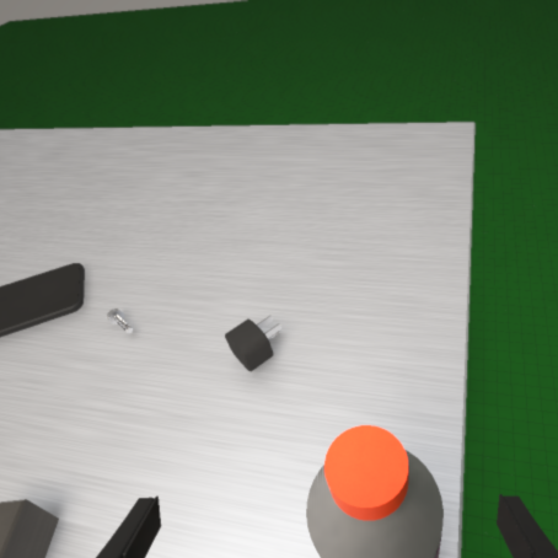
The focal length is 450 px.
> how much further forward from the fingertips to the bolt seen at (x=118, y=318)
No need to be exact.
It's 28 cm.
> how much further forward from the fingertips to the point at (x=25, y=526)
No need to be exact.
It's 12 cm.
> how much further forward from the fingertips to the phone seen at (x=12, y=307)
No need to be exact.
It's 32 cm.
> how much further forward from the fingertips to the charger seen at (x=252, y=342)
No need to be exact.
It's 21 cm.
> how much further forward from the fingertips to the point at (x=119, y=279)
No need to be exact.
It's 35 cm.
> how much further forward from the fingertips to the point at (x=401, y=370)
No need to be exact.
It's 21 cm.
